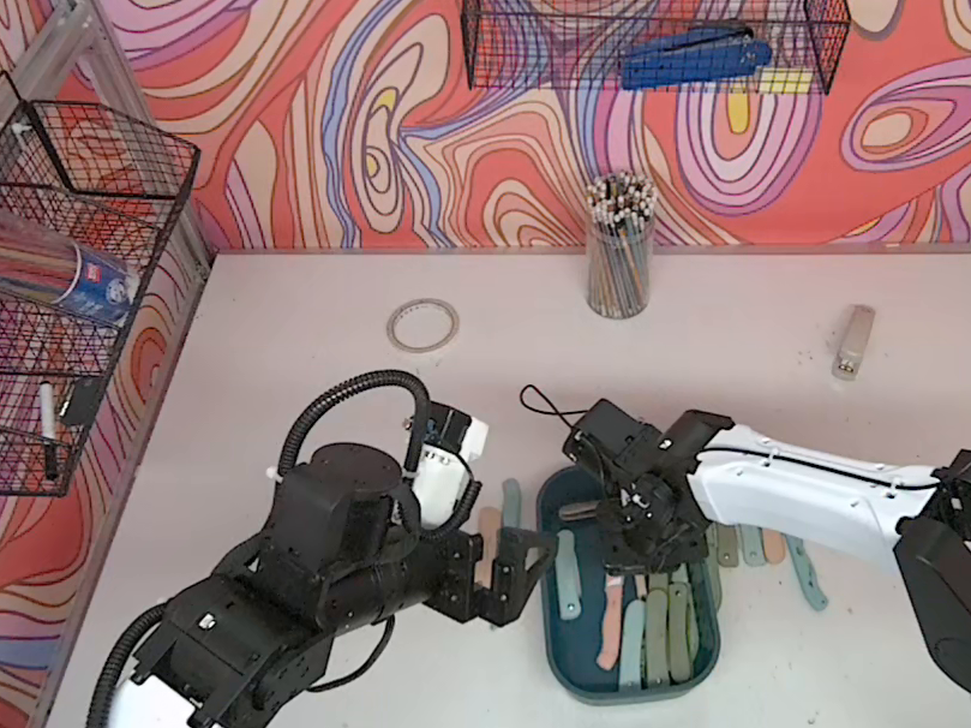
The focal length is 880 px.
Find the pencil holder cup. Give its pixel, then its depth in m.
(619, 208), 1.018 m
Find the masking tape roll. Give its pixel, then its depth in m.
(423, 326), 1.151 m
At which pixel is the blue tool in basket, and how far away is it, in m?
(736, 51), 0.879 m
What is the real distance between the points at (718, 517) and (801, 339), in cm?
54.4
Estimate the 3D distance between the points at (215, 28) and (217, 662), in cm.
77.9
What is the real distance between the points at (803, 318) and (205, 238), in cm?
82.6
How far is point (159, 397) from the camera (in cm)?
109.4
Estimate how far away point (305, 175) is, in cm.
117.0
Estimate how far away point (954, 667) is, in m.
0.536
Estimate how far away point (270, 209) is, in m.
1.212
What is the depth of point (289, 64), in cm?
104.6
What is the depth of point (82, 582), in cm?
97.4
